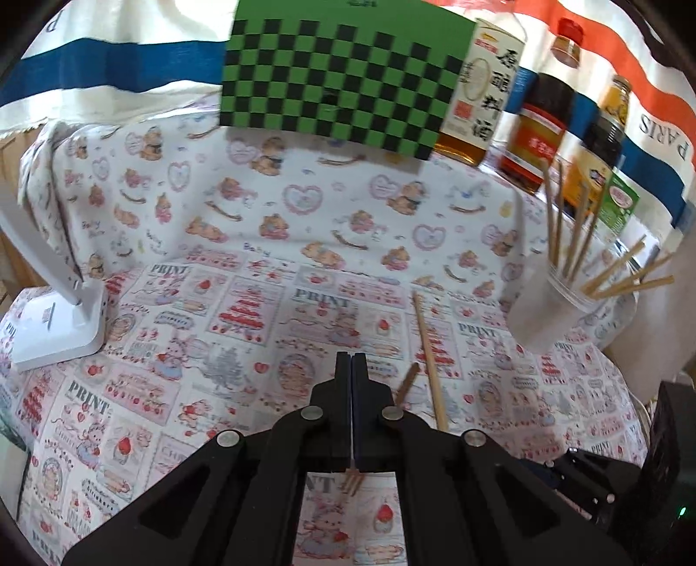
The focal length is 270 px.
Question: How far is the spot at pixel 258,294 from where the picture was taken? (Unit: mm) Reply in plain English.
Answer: The camera is separated from the spot at pixel 258,294 by 241 mm.

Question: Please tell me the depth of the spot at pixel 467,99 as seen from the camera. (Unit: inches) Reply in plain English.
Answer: In camera coordinates, the spot at pixel 467,99 has a depth of 7.3 in.

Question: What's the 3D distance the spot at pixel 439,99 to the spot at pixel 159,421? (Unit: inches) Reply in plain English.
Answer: Going straight from the spot at pixel 439,99 to the spot at pixel 159,421 covers 11.9 in.

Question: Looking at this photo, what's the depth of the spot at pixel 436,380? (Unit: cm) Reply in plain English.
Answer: Seen from the camera, the spot at pixel 436,380 lies at a depth of 21.1 cm.

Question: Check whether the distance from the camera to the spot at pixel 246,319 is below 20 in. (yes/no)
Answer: Yes

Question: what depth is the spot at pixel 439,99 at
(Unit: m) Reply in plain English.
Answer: The estimated depth of the spot at pixel 439,99 from the camera is 0.151 m.

